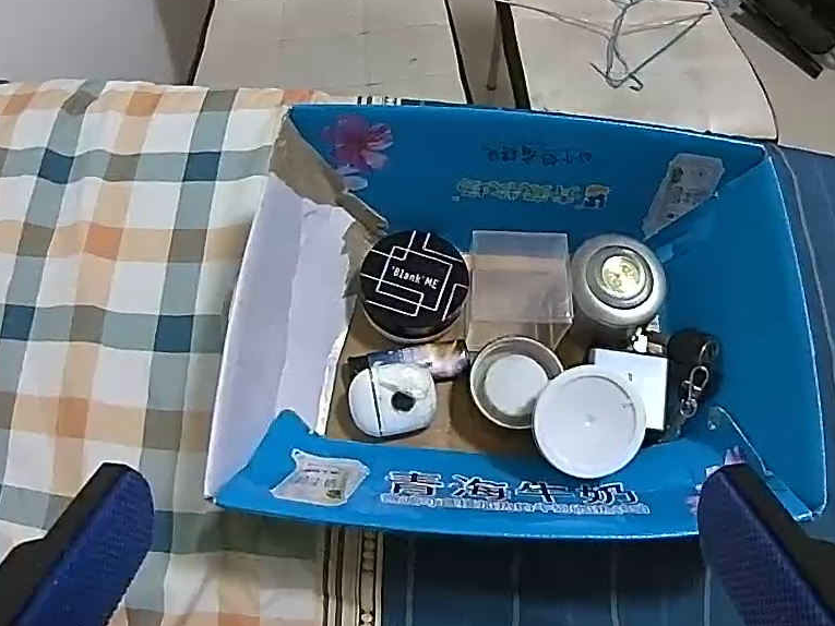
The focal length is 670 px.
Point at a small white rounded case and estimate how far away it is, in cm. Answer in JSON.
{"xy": [391, 399], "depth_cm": 40.7}
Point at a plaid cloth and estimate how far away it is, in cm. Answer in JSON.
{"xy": [58, 241], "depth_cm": 48.2}
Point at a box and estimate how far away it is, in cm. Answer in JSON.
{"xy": [789, 317], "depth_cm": 36.3}
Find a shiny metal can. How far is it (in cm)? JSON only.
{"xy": [620, 287], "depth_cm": 41.8}
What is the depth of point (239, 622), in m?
0.372
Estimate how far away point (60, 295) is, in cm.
46.3
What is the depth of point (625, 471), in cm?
38.5
